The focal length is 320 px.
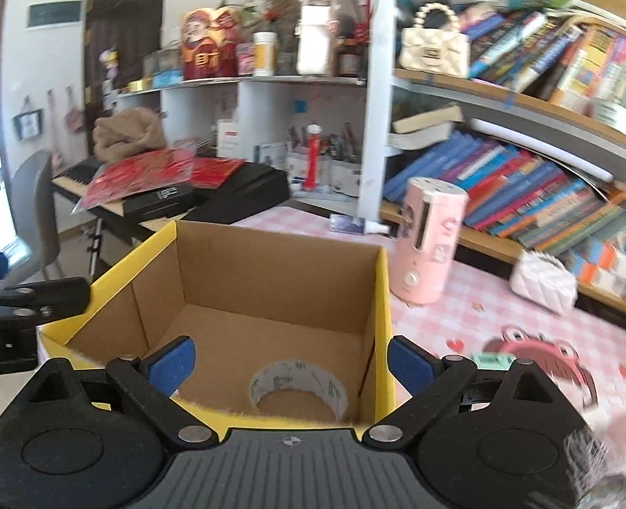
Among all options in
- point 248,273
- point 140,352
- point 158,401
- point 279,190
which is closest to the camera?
point 158,401

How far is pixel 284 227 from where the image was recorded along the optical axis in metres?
0.645

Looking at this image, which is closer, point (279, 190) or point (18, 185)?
point (279, 190)

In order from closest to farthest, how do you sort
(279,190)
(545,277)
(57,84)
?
(545,277), (279,190), (57,84)

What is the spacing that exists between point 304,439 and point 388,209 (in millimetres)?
643

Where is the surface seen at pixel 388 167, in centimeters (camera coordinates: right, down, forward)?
(15.8, -17.9, 64.4)

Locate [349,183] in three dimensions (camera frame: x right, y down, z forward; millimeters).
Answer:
(95, -182, 824)

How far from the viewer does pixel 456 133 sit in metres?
0.575

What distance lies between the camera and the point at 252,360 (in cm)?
32.7

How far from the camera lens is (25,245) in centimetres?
108.0

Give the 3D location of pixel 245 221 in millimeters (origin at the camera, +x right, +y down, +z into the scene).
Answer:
(-139, -68, 662)

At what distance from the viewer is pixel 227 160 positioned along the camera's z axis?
0.817 m

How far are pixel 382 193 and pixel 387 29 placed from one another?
34.5 centimetres

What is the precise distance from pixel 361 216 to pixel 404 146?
169 millimetres

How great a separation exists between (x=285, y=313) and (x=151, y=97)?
121.4 cm

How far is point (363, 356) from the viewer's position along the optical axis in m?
0.336

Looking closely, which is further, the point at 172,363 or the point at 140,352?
the point at 140,352

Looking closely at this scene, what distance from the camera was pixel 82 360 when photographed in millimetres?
152

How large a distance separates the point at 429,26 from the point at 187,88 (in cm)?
88.8

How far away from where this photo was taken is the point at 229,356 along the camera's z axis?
327 mm

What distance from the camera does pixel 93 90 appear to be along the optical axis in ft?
5.602

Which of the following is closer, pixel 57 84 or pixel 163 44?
pixel 163 44

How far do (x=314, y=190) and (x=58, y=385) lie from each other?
770 mm
